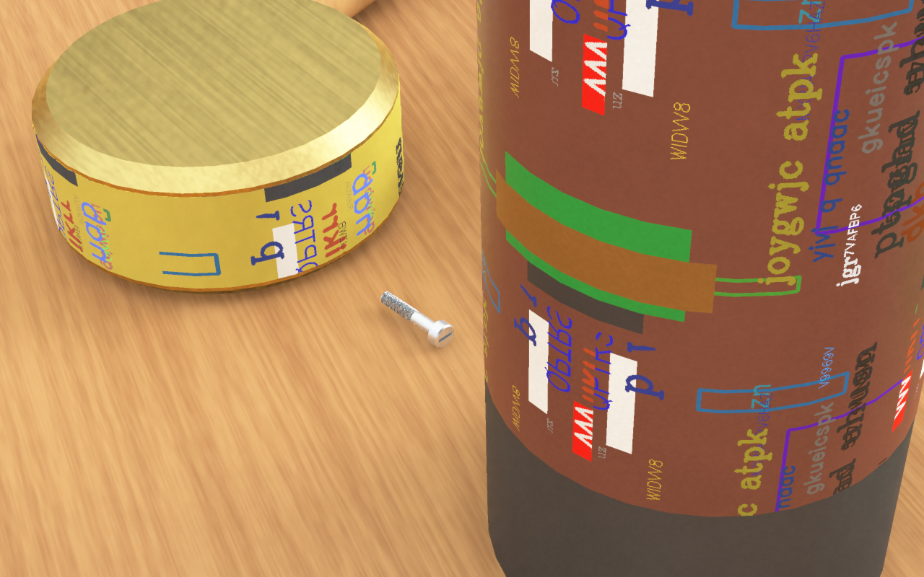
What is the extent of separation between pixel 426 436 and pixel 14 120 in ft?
0.537

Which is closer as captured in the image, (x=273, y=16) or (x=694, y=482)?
(x=694, y=482)

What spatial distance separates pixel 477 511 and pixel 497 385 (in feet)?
0.158

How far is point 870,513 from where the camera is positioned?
0.270m

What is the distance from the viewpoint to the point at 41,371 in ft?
1.133

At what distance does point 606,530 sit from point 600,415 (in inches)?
0.99

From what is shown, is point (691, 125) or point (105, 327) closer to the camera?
point (691, 125)

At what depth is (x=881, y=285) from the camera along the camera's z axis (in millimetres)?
232

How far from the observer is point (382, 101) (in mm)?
365

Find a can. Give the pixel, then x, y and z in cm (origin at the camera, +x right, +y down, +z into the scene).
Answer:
(221, 142), at (-5.2, -3.2, 34.9)

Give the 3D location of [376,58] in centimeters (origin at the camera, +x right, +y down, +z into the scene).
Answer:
(-2.0, -5.4, 37.5)

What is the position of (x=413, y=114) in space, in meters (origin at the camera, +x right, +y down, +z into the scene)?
(-0.013, -0.046, 0.420)

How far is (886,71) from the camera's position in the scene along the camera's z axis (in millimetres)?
206

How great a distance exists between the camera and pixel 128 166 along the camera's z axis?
34.5cm

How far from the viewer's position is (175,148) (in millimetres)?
348

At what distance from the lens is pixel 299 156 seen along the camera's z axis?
1.139 feet

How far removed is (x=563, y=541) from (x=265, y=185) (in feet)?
0.372

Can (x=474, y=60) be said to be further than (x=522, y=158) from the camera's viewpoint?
Yes
